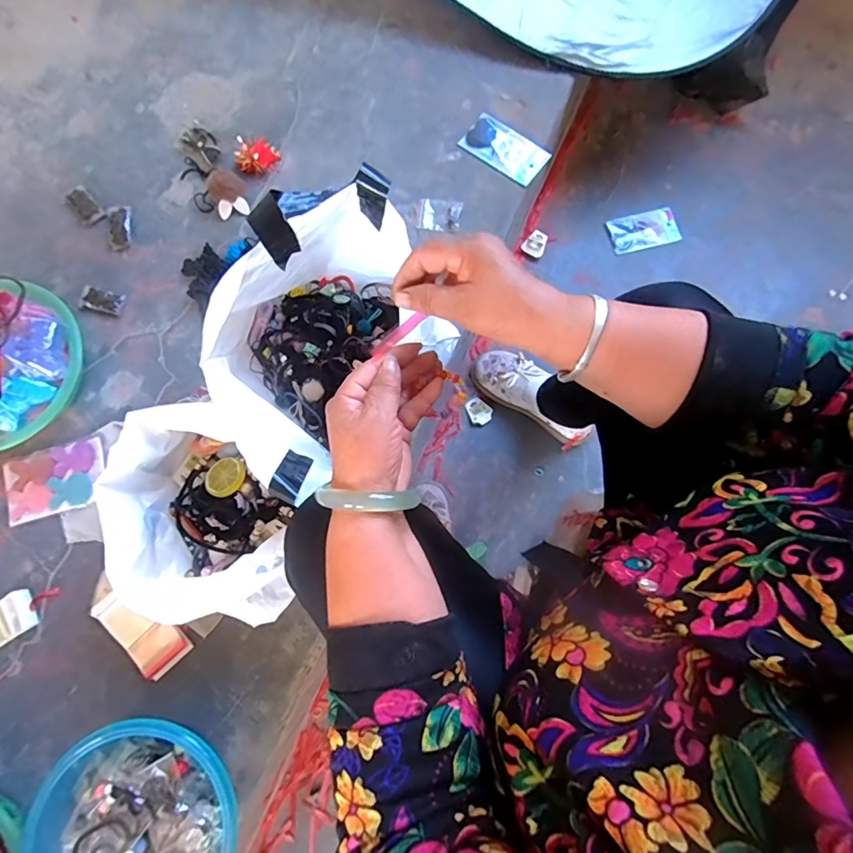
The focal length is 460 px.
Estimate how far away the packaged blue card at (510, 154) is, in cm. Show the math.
Endpoints: (470, 127), (539, 171)
True span ≈ 13.5 cm
Apparent span = √((539 − 470)² + (171 − 127)²) = 82 px
Distance = focal length × true span ÷ apparent span = 460 × 13.5 ÷ 82 = 75.7 cm
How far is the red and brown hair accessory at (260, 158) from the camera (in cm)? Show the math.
Endpoints: (234, 155), (281, 155)
True span ≈ 7.5 cm
Apparent span = 281 − 234 = 47 px
Distance = focal length × true span ÷ apparent span = 460 × 7.5 ÷ 47 = 73.4 cm
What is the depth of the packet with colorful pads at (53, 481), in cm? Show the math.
Endpoints: (5, 493), (104, 465)
True span ≈ 14.3 cm
Apparent span = √((104 − 5)² + (493 − 465)²) = 103 px
Distance = focal length × true span ÷ apparent span = 460 × 14.3 ÷ 103 = 63.9 cm
